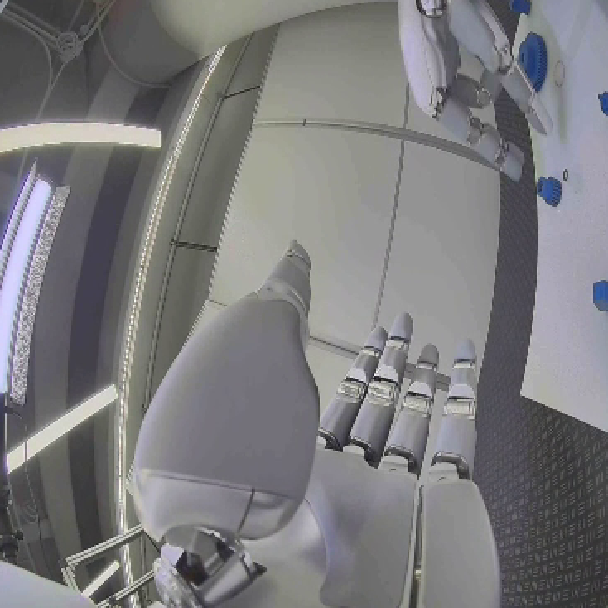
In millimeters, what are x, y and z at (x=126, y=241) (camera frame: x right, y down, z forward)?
(-1322, -395, 1370)

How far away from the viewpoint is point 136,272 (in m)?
1.258

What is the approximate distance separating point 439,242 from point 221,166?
162.4cm

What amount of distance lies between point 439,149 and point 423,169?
115 mm

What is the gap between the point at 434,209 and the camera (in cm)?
78.2

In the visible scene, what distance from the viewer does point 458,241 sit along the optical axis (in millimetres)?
748

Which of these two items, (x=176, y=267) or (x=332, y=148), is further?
(x=176, y=267)

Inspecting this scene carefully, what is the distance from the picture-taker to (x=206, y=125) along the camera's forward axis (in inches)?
65.61

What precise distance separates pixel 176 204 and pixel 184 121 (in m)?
0.540

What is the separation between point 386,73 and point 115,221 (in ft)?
6.672

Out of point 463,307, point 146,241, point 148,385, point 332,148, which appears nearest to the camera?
point 463,307

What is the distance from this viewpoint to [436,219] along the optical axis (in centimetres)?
77.9

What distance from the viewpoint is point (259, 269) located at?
102.5 cm

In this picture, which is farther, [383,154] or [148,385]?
[148,385]

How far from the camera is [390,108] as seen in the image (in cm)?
84.6

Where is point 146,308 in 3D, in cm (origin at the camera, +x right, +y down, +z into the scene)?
(-120.4, 1.8, 149.0)

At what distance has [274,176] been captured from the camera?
102.7 centimetres

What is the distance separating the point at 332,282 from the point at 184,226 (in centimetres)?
146.5

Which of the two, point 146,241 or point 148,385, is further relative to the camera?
point 148,385

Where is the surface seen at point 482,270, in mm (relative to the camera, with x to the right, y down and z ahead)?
(682, -109, 708)

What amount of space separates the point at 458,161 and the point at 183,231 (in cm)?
192.8

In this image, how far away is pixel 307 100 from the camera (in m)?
0.988

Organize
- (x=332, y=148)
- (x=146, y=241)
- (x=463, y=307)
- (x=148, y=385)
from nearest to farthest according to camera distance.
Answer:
(x=463, y=307) → (x=332, y=148) → (x=146, y=241) → (x=148, y=385)
